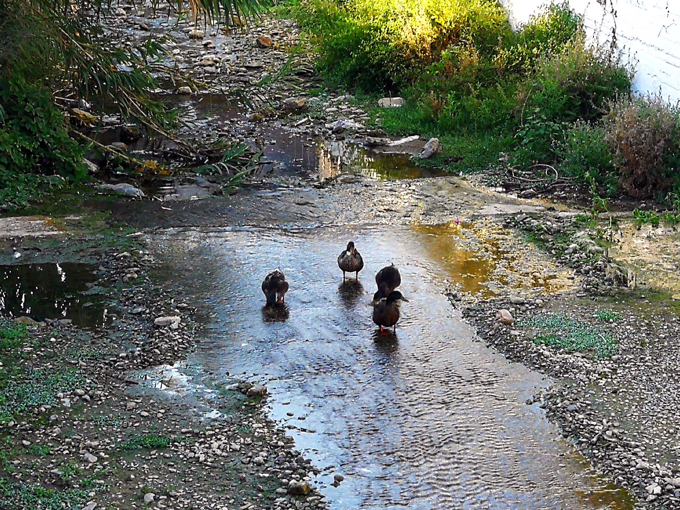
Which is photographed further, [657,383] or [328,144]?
[328,144]

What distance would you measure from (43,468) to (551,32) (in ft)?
39.6

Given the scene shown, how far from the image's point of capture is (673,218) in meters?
9.48

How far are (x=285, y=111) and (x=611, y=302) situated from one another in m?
9.48

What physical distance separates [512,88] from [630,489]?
958cm

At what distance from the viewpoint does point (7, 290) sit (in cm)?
793

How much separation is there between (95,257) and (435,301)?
3782 mm

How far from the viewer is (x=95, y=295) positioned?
7.77 meters

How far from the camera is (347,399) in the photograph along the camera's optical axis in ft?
20.0

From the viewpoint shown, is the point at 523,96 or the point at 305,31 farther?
the point at 305,31

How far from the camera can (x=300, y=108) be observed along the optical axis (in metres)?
15.8

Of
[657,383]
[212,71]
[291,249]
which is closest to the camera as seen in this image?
[657,383]

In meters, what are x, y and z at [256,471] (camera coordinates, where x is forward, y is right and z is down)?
(5.16, -0.55, 1.44)

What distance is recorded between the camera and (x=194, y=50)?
66.7ft

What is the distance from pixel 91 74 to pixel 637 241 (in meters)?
7.53

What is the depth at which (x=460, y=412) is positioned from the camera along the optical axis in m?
5.92

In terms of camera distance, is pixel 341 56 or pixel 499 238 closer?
pixel 499 238

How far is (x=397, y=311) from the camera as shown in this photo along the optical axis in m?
7.18

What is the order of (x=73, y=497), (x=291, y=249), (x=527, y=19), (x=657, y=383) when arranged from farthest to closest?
(x=527, y=19) → (x=291, y=249) → (x=657, y=383) → (x=73, y=497)

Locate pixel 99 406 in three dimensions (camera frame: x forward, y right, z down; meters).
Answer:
(5.80, -1.80, 1.13)

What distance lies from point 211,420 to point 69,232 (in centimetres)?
448

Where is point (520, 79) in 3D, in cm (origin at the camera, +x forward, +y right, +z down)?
(1389, 322, -314)

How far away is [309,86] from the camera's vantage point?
56.1 ft
